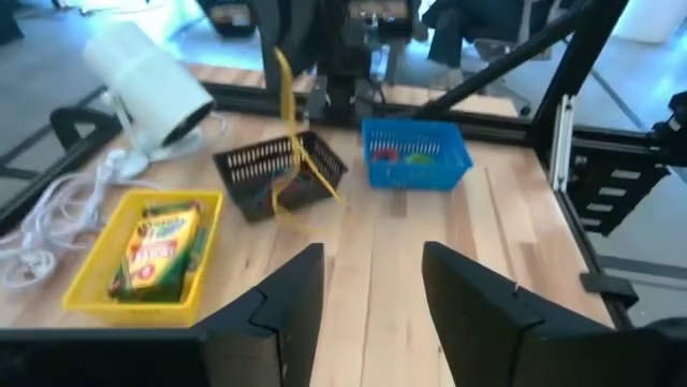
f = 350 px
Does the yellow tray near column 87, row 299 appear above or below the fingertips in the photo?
below
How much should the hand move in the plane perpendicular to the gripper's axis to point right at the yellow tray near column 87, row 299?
left by 25.7 cm, down by 14.8 cm
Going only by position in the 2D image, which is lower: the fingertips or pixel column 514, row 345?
pixel column 514, row 345
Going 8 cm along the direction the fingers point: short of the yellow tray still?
yes
